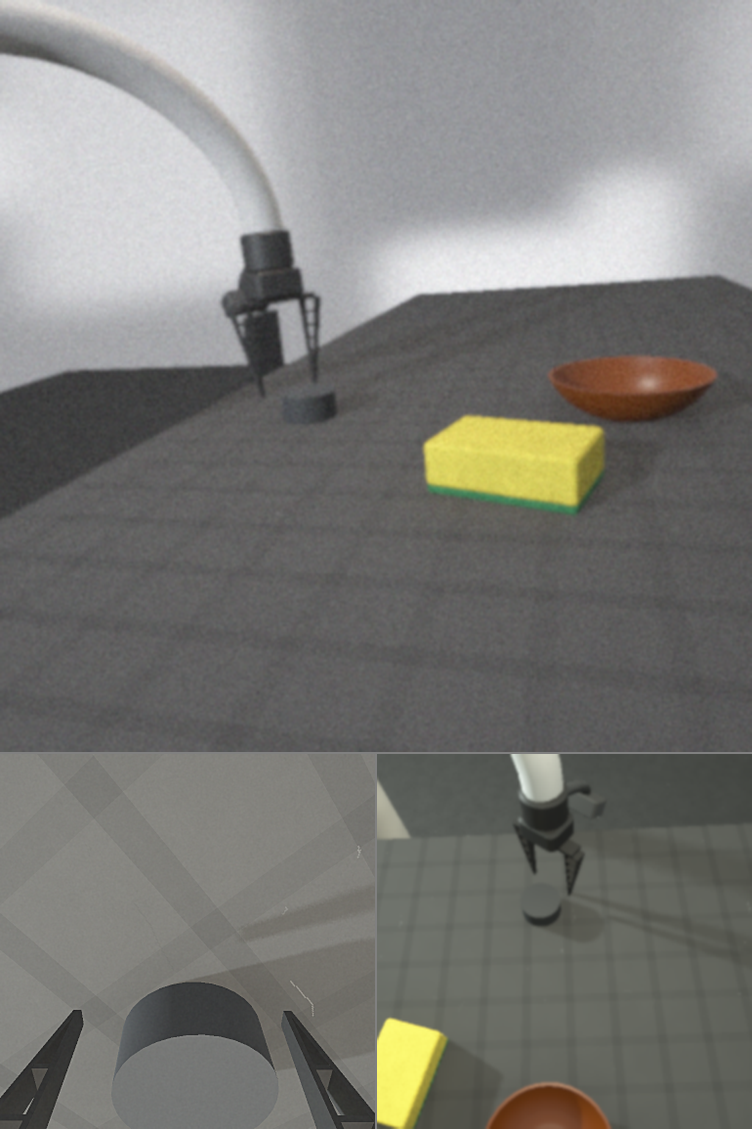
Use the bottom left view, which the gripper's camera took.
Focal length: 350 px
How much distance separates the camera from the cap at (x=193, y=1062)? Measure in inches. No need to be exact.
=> About 4 inches from the camera.
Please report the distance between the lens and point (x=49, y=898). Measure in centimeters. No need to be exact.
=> About 12 centimeters from the camera.
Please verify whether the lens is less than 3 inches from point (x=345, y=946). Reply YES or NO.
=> NO
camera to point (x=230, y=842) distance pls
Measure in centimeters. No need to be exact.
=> Around 11 centimeters.
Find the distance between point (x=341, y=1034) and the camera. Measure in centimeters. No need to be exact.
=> 15 centimeters from the camera.
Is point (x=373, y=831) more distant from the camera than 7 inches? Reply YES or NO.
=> NO
